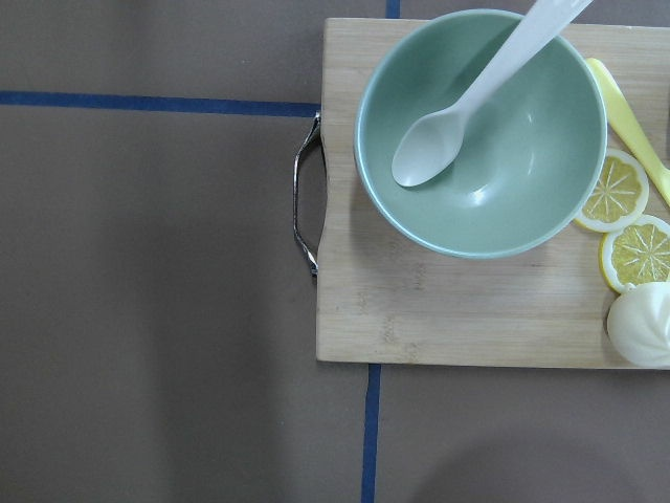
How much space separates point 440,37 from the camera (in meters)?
0.273

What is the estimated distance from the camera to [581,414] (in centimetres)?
35.8

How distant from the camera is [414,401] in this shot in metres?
0.358

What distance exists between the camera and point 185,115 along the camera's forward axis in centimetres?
34.9

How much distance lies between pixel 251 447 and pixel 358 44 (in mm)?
300

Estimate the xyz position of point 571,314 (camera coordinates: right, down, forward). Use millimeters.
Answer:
(165, 46, 341)

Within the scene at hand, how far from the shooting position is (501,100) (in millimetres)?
300

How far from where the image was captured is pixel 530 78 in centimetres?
28.4

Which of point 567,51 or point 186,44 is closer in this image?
point 567,51

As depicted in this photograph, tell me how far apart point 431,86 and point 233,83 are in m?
0.141

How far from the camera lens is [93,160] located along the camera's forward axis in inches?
13.85

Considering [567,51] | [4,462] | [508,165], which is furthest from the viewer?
[4,462]

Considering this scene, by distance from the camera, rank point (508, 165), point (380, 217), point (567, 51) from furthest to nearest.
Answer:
point (380, 217) > point (508, 165) > point (567, 51)

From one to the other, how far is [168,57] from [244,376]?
9.39 inches

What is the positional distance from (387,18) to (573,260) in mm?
216

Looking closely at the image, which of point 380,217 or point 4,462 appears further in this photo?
point 4,462

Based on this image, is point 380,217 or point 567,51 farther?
point 380,217

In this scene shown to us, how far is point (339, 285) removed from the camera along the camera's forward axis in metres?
0.341

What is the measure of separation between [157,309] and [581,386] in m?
0.318

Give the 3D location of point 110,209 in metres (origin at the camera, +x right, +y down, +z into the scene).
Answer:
(-0.165, -0.030, 0.354)

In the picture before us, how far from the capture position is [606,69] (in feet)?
1.091

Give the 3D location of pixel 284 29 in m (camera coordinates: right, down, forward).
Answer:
(-0.037, -0.157, 0.346)

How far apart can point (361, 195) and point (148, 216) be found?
0.157 metres
